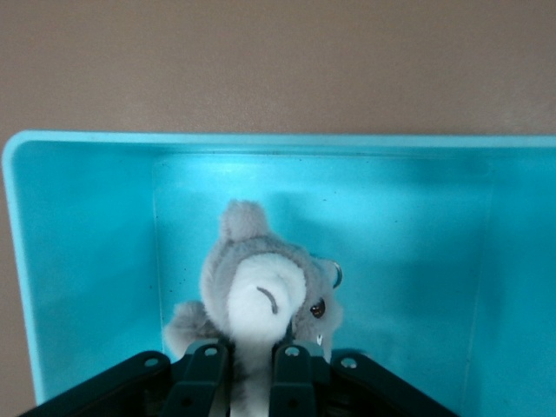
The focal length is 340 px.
Where in the image do you see a grey-and-white plush toy, and how far from the camera (in centimeters)? Answer: <257, 292>, 12.8 centimetres
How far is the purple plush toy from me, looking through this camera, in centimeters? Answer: not in the image
